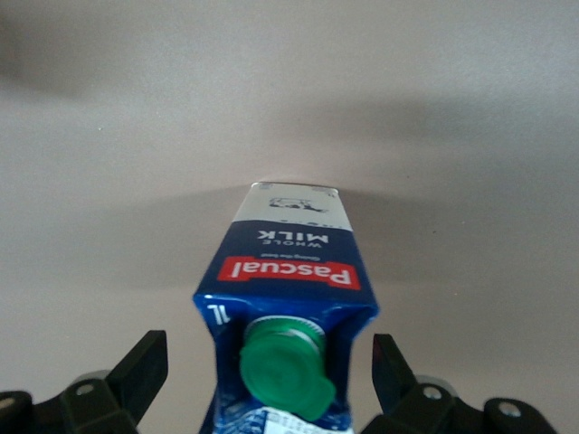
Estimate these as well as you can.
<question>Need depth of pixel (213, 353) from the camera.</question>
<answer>36.3 centimetres</answer>
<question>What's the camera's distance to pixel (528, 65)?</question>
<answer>27.2 centimetres</answer>
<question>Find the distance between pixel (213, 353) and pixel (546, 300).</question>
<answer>33.6 centimetres</answer>
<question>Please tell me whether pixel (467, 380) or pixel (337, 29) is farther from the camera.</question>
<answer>pixel (467, 380)</answer>
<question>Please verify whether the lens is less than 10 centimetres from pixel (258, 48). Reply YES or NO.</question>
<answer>NO</answer>
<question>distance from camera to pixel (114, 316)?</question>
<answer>35.0 centimetres</answer>
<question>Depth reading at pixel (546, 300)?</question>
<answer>33.7 centimetres</answer>
